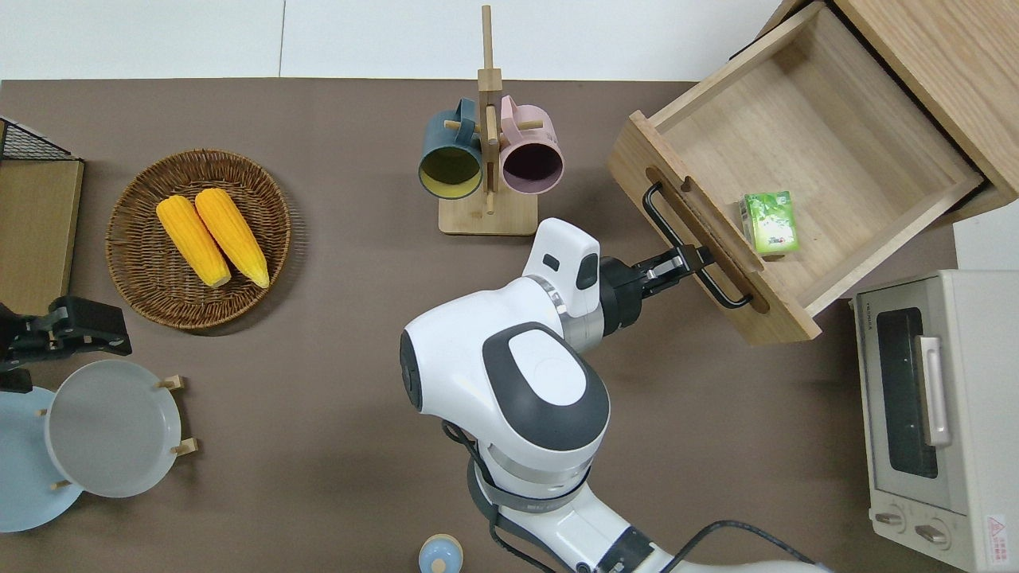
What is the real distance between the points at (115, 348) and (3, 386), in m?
0.092
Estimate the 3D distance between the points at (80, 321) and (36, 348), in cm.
4.6
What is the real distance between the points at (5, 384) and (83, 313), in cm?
12.8
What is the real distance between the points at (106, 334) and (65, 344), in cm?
3.2
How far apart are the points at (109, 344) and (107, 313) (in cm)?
3.7
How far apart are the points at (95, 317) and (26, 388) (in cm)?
13.5
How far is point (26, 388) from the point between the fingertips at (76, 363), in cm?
4.4
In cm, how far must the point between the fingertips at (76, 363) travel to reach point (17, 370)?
4.5
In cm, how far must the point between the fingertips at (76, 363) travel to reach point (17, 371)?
4.5
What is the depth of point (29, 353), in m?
0.434
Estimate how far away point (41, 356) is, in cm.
44.1
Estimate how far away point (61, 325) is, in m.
0.424
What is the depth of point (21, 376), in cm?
50.4
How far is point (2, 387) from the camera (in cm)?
48.0
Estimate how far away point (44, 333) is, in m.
0.431
